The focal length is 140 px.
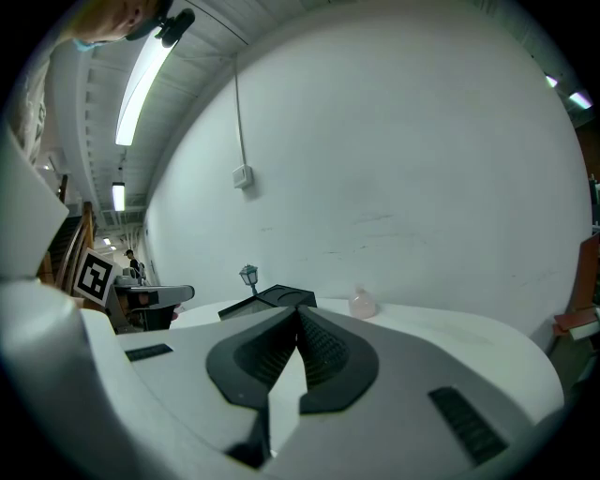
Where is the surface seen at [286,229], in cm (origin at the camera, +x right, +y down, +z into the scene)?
(-6.0, -3.6, 55.7)

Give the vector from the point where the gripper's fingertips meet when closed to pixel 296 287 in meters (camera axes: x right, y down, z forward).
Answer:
(-0.013, 0.152, 0.465)

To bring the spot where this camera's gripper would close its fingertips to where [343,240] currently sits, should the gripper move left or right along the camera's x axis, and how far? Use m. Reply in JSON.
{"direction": "right", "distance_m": 0.148}

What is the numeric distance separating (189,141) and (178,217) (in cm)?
71.1

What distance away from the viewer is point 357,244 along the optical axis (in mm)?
442

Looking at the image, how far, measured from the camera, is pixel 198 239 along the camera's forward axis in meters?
0.92

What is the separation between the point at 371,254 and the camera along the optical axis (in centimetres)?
42.5

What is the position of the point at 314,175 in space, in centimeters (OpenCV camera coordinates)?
(4.6, -22.2, 47.5)

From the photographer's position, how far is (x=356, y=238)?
44.1 centimetres

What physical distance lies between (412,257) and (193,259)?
1.41 metres

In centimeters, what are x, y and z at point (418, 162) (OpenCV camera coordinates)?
(35.0, -22.7, 32.1)

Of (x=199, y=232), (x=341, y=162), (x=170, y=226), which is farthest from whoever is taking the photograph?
(x=170, y=226)

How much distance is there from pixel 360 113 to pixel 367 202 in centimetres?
31.5

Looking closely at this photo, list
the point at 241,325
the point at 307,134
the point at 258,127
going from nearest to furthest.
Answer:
the point at 241,325 < the point at 307,134 < the point at 258,127

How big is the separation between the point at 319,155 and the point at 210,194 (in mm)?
709

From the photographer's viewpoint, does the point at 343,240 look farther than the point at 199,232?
No

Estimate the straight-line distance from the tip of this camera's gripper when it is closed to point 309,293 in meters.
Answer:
0.34

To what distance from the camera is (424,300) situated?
1.168 feet

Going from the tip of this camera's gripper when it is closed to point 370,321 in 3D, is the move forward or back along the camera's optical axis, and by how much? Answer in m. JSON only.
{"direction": "forward", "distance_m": 0.219}

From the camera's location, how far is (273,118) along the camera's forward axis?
0.51 metres

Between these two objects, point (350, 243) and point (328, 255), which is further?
point (328, 255)

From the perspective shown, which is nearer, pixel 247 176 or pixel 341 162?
pixel 341 162

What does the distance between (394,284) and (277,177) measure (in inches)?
23.00

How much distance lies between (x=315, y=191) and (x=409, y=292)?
0.47 metres

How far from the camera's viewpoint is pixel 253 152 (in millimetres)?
584

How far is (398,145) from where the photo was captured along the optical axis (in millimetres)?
338

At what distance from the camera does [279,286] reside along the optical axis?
0.54 metres
